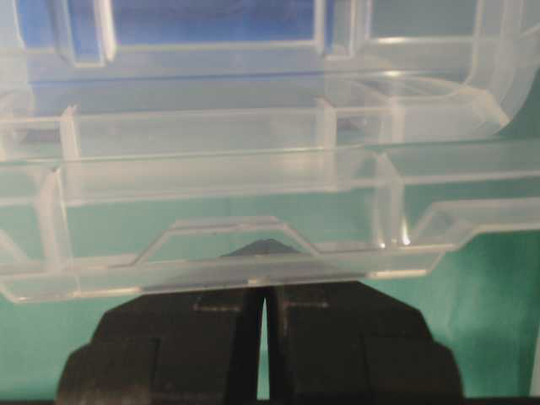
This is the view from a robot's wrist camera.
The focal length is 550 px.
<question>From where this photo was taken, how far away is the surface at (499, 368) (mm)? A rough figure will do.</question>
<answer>390</answer>
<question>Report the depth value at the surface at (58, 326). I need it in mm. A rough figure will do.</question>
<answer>340</answer>
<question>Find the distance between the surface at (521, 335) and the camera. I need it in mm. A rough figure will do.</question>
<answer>382</answer>
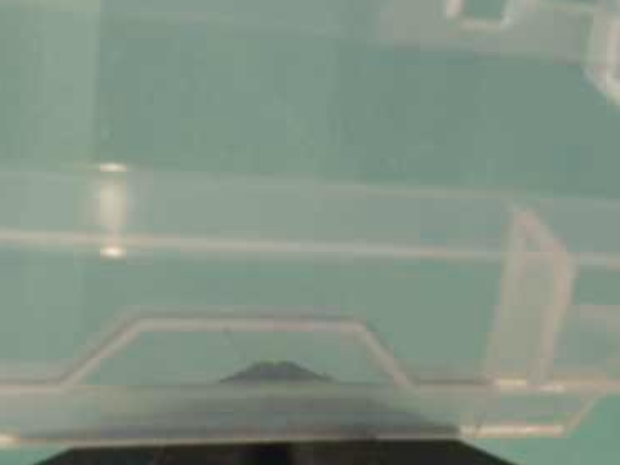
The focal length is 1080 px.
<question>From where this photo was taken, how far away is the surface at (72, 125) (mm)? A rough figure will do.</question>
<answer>282</answer>
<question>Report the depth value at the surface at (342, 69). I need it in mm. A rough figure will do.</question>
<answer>285</answer>
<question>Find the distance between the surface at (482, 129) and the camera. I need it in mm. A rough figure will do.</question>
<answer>295</answer>
